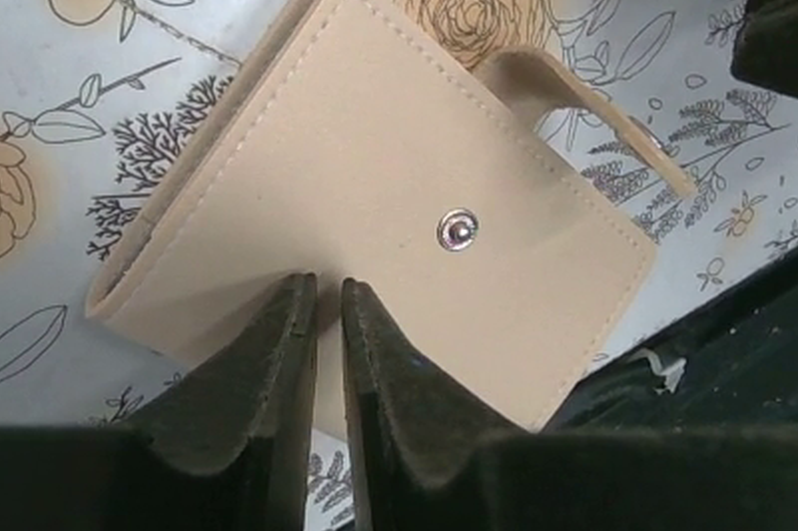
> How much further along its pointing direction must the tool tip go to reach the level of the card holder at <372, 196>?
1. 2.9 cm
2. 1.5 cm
2.
